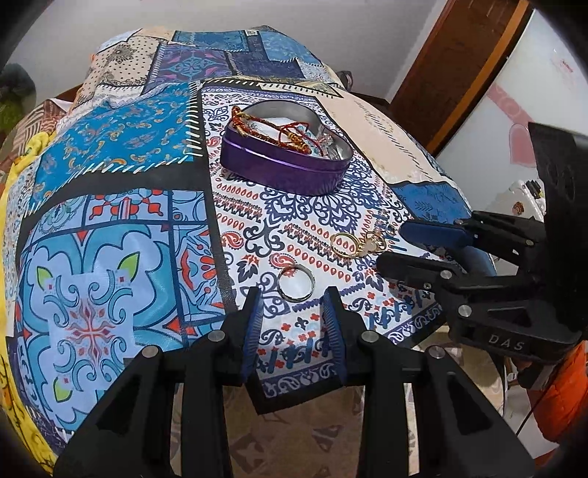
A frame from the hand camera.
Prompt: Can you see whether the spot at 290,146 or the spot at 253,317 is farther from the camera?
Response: the spot at 290,146

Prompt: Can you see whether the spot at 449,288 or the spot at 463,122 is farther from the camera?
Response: the spot at 463,122

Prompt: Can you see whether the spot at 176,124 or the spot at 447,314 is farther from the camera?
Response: the spot at 176,124

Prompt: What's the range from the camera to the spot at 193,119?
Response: 192 mm

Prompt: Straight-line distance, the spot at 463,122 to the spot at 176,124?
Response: 1295 mm

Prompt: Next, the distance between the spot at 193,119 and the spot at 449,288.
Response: 254 mm

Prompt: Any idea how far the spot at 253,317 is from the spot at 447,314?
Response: 93 mm

